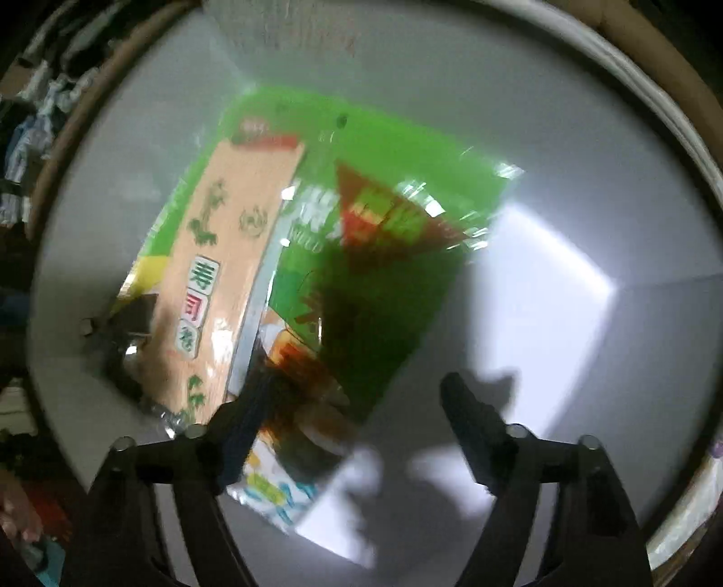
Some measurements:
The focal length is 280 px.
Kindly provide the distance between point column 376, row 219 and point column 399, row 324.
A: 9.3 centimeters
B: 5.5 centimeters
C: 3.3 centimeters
B
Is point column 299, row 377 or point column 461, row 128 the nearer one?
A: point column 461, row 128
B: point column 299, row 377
A
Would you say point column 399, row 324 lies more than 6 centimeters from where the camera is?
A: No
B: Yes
B
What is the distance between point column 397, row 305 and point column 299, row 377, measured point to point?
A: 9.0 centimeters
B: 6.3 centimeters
B
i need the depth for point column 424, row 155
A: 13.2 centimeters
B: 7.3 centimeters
A
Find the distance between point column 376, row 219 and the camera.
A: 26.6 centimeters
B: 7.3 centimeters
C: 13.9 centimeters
C
